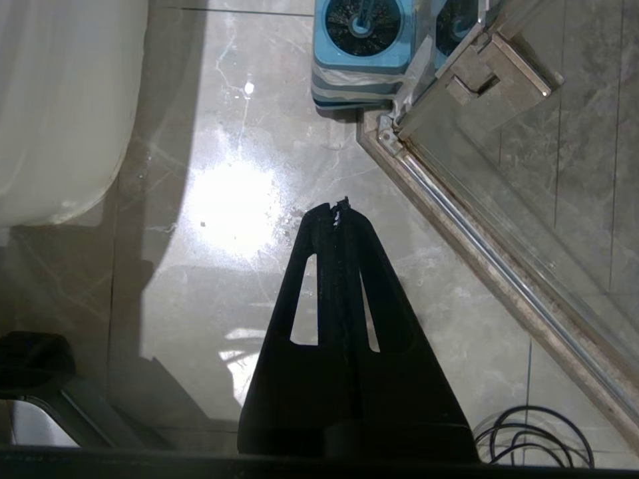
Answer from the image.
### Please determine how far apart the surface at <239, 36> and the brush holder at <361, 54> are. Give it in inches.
9.0 inches.

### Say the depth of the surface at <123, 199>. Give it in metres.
0.574 metres.

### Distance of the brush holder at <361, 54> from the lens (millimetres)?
425 millimetres.

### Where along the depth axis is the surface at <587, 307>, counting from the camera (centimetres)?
54.8 centimetres.

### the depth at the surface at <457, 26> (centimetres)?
33.6 centimetres.

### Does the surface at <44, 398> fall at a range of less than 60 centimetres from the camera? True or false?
True.

